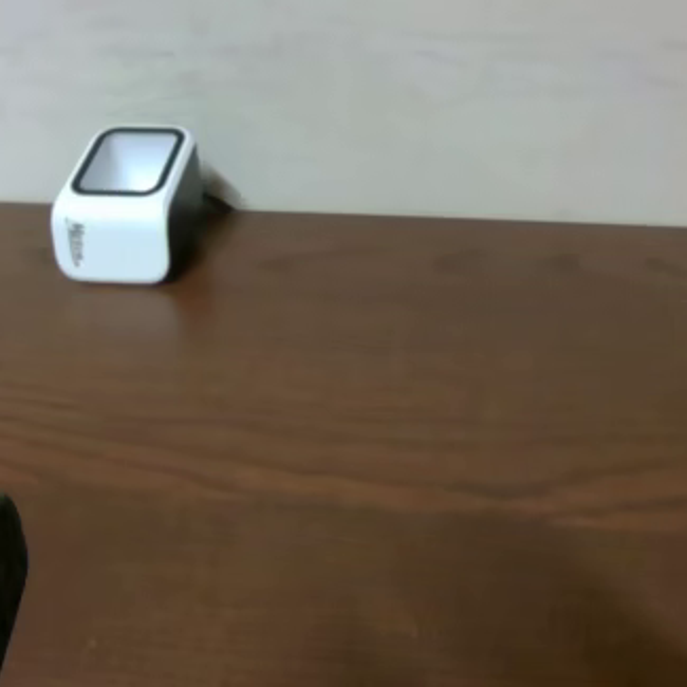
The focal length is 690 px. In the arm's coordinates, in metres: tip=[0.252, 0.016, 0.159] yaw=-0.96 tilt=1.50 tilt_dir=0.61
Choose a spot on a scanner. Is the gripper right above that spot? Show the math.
Scanner: pixel (130, 208)
Where the gripper would land: below the image
Error right in the image ~ -0.171 m
Error up in the image ~ 0.381 m
Image right, in the arm's axes = (cos(yaw), sin(yaw)) = (cos(-0.96), sin(-0.96)) = (0.574, -0.819)
Image up, in the arm's axes = (-sin(yaw), cos(yaw)) = (0.819, 0.574)
Move = error right * image right + error up * image up = -0.171 * (0.574, -0.819) + 0.381 * (0.819, 0.574) = (0.214, 0.359) m
Target = tip + move = (0.252, 0.016) + (0.214, 0.359) = (0.466, 0.375) m
Distance to move = sqrt(0.214**2 + 0.359**2) = 0.418 m
Lined up (within 0.02 m)? 0.418 >= 0.02, so no
